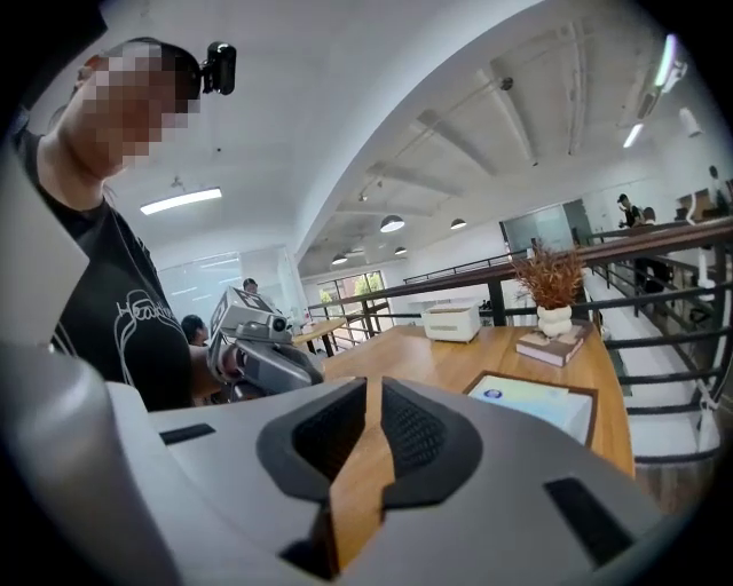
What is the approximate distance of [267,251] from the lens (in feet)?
10.860

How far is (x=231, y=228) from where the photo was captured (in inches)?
115.12

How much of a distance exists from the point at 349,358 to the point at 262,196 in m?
4.013

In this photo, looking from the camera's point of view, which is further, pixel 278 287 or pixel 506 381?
pixel 278 287

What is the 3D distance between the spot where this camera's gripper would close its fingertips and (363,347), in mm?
815

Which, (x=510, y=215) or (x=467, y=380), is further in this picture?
(x=510, y=215)

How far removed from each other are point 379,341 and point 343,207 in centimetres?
399.3

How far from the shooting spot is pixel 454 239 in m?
5.861

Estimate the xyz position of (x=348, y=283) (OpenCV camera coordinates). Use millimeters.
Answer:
(-672, -331, 6234)

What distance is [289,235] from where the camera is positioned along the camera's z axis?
3.451 meters

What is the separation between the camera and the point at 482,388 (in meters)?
0.237

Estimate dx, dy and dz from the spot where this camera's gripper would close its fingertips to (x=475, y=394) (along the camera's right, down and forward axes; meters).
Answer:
(0.185, 0.114, 0.125)

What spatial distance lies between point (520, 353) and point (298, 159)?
3.638m

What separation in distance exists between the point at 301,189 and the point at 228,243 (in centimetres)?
186.4

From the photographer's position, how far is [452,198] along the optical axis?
5343 millimetres

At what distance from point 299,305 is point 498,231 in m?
6.301

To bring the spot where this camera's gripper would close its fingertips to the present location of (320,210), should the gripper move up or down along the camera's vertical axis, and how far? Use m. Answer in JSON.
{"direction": "up", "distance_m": 1.133}

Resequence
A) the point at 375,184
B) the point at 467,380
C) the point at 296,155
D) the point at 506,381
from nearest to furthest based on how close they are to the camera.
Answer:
the point at 506,381 → the point at 467,380 → the point at 296,155 → the point at 375,184

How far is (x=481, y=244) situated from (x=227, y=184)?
712.9 centimetres

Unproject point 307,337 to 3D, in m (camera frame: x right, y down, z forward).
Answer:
(-0.558, 0.418, 1.541)

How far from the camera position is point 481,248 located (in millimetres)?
5218

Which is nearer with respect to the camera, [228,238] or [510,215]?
[228,238]

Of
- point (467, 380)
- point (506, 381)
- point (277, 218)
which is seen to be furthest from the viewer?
point (277, 218)

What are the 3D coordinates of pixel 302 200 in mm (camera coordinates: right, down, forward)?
(-1114, -1588, 2694)

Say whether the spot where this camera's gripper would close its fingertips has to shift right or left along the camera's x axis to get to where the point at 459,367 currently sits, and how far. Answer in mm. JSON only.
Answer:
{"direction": "right", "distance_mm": 287}

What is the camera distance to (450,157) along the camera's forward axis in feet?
10.864

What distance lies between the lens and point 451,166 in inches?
144.70
